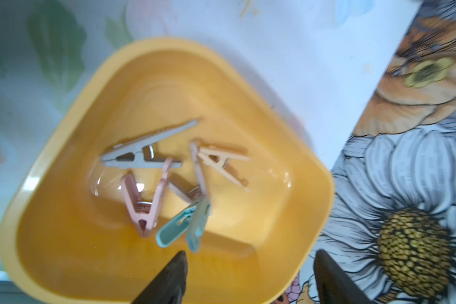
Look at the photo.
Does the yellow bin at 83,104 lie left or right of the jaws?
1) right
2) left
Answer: 2
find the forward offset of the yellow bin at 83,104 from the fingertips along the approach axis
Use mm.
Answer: 22 mm.
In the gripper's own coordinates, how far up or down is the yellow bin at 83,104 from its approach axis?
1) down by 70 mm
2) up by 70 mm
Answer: 2
